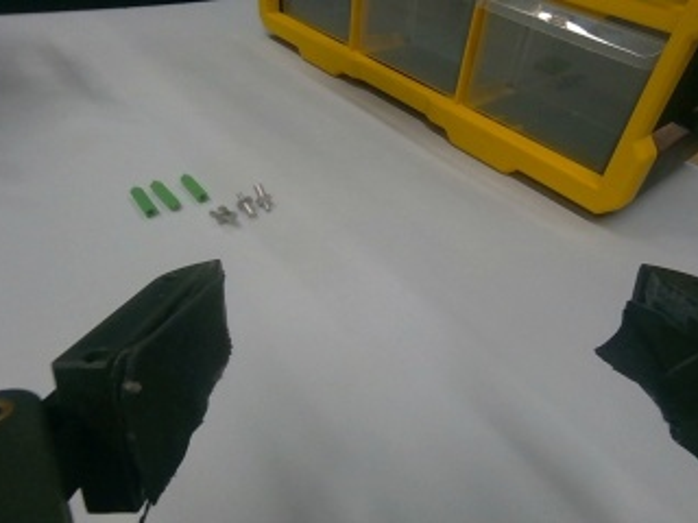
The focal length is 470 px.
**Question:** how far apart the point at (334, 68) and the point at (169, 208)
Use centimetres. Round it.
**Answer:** 22

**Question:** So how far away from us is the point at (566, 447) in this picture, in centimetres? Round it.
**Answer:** 17

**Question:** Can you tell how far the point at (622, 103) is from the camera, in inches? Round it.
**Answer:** 10

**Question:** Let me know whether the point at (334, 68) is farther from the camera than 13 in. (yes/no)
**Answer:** Yes

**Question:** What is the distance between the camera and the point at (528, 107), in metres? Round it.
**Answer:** 0.30

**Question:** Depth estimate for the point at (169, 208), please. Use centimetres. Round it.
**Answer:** 27

